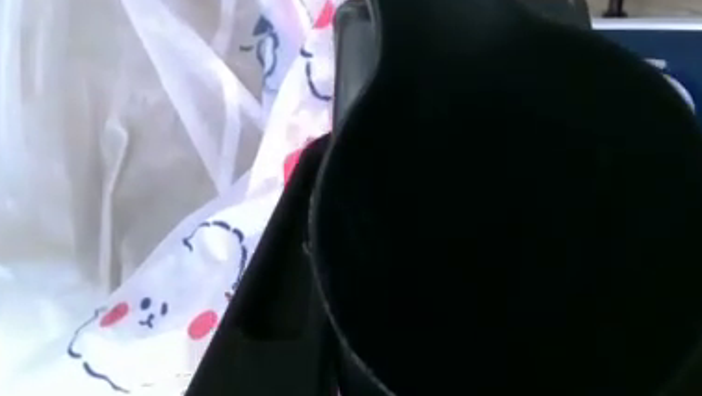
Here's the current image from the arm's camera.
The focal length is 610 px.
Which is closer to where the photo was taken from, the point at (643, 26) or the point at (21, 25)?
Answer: the point at (643, 26)
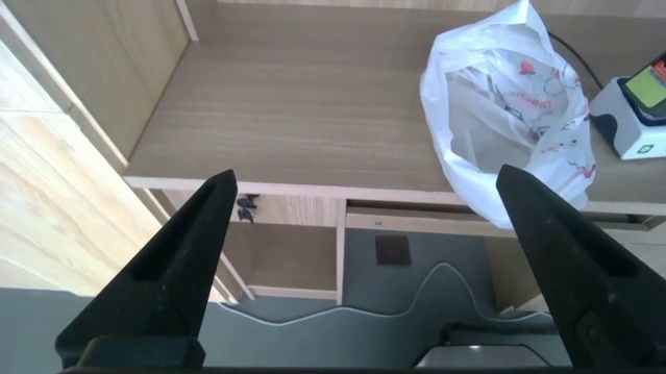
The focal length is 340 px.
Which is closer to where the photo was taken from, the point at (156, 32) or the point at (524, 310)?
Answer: the point at (156, 32)
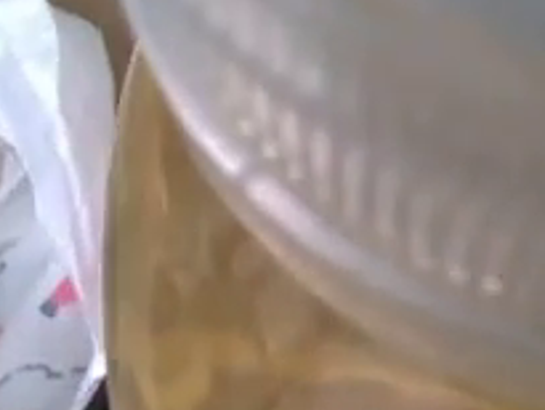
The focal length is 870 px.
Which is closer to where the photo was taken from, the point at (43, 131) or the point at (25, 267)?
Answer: the point at (43, 131)
